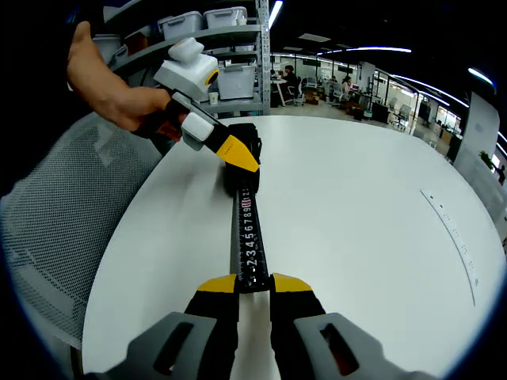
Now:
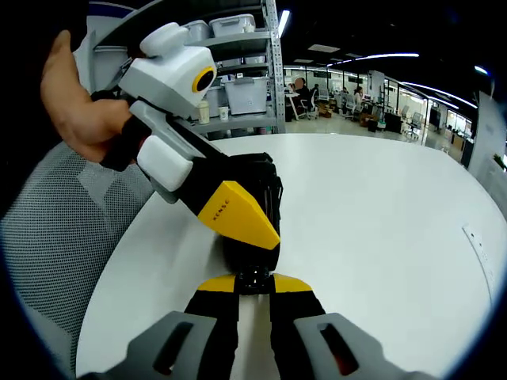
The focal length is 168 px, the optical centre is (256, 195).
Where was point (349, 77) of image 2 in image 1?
[339, 67]
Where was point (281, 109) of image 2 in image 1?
[267, 95]
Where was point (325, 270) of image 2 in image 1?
[289, 199]
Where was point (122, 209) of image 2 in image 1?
[132, 175]
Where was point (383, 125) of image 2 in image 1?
[370, 114]
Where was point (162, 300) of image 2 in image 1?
[176, 223]
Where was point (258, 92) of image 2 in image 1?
[246, 79]
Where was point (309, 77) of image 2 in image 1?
[298, 64]
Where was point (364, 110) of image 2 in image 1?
[351, 99]
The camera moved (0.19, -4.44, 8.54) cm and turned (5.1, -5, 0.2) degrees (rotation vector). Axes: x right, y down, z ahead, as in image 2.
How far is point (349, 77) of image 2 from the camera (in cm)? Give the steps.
Same point in image 1: (339, 67)
Lens distortion: too large to triangulate
Depth by eye ≈ 417.5 cm
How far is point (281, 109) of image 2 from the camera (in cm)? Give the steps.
Same point in image 1: (267, 95)
Lens distortion: too large to triangulate
Depth by eye ≈ 85.7 cm
